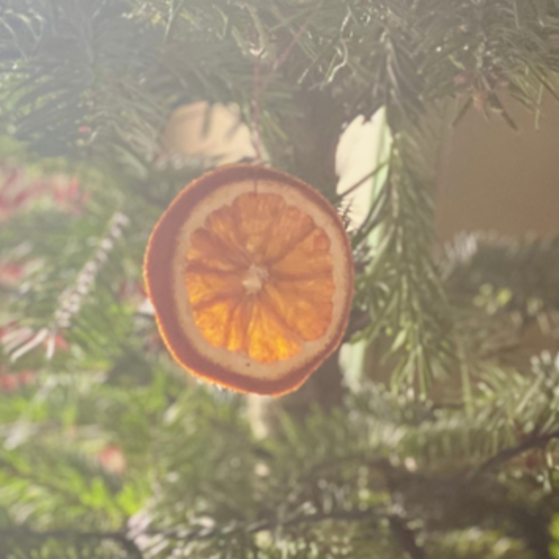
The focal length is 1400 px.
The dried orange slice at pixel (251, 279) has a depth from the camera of 42.4 centimeters.
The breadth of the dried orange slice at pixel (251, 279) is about 6.3 centimeters.
